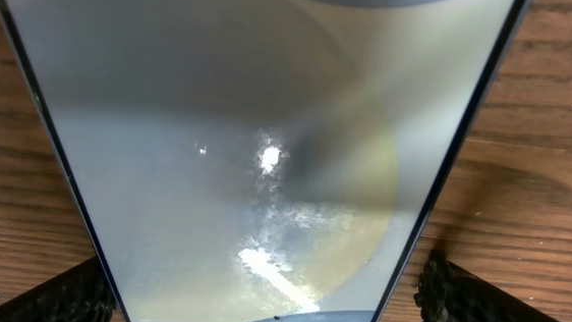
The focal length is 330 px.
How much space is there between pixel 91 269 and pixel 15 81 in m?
0.048

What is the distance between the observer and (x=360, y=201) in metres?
0.075

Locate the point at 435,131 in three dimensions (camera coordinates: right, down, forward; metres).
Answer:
(0.030, -0.006, 0.066)

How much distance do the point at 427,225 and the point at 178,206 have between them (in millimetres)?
62

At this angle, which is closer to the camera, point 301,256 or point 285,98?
point 285,98

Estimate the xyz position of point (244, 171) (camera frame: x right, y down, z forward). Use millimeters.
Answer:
(-9, 2, 70)

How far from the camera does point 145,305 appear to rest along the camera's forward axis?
0.095 m

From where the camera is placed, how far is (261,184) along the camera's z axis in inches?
2.81

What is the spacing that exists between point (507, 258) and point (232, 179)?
81 mm

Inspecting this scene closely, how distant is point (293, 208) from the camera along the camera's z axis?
75 millimetres

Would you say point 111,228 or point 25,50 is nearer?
point 25,50

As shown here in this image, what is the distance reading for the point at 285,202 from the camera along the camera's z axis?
74 mm

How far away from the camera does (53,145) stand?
0.069 metres

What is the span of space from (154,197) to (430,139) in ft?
0.197

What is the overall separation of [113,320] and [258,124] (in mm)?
98

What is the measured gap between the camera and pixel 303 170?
70mm

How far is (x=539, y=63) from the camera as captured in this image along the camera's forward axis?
0.200 ft

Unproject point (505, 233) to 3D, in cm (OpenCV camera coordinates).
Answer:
(5.8, 1.9, 8.8)

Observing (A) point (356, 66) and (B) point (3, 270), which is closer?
(A) point (356, 66)

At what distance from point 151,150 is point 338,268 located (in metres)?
0.055

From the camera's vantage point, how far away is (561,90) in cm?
6.4
